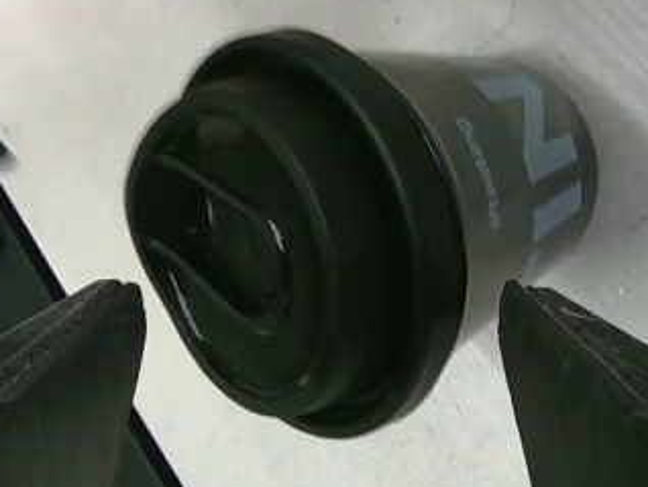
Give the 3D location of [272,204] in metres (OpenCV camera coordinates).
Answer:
(-0.010, -0.008, 0.155)

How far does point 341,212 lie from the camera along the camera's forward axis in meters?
0.145

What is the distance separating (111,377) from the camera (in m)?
0.137

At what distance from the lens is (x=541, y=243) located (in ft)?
0.627

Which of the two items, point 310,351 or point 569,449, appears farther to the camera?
point 310,351

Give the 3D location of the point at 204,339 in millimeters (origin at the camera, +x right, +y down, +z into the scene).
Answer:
(-27, 22, 186)

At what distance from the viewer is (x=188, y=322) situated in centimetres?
18.9

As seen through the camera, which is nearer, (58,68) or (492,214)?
(492,214)

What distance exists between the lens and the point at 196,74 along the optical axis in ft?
0.594

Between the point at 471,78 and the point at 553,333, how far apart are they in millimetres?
87

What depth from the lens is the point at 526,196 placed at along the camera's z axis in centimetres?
18.0

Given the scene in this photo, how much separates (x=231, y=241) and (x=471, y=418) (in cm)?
14.1

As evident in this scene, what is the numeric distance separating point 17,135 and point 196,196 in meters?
0.325

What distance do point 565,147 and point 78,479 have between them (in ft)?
0.469

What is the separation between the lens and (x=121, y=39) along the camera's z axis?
1.203ft

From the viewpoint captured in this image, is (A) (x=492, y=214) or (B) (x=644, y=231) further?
(B) (x=644, y=231)

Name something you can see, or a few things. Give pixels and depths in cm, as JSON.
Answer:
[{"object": "takeout coffee", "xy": [347, 223], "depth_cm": 14.5}]

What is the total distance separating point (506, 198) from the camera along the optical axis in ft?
0.564
